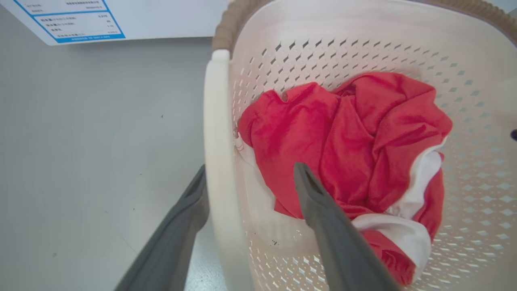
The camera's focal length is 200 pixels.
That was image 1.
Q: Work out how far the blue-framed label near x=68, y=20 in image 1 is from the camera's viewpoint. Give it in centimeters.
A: ~17.0cm.
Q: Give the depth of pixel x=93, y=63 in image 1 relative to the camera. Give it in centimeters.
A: ~21.2cm.
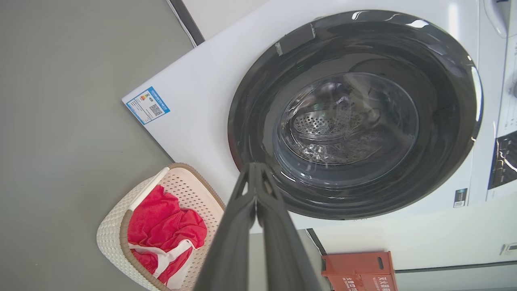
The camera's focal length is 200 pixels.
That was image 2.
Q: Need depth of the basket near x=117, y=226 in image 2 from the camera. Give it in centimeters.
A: ~32.7cm.
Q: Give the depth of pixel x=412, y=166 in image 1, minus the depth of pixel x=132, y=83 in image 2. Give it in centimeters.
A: -38.3cm.
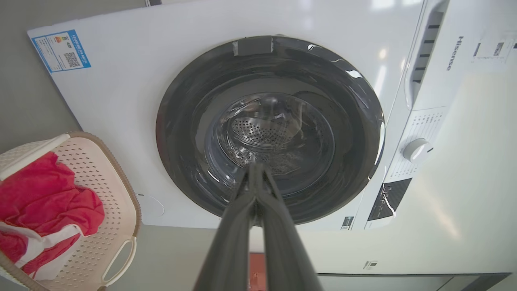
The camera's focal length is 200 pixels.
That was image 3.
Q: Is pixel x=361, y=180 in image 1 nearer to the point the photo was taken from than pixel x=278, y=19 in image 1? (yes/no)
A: No.
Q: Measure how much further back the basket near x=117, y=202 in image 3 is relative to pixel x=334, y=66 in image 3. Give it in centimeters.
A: ~14.8cm.
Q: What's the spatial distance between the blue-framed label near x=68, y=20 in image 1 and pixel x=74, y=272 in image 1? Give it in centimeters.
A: ~23.8cm.
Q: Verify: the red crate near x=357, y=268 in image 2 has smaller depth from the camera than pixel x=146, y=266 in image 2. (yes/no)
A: No.
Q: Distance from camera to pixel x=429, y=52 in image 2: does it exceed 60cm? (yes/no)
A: No.
